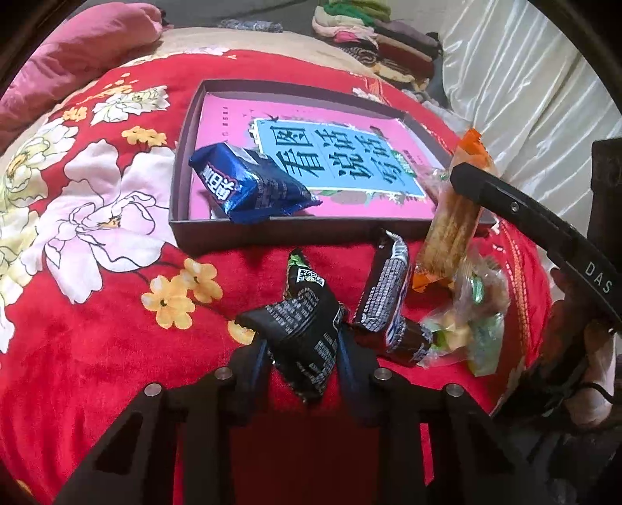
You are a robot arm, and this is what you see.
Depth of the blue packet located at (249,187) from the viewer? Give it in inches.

4.3 in.

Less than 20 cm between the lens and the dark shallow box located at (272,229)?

Yes.

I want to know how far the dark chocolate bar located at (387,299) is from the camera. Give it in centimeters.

11.1 cm.

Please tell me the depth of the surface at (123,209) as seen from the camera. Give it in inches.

5.3 in.

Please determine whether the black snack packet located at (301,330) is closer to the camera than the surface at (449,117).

Yes.

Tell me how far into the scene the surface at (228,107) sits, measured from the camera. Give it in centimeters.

21.3 cm.

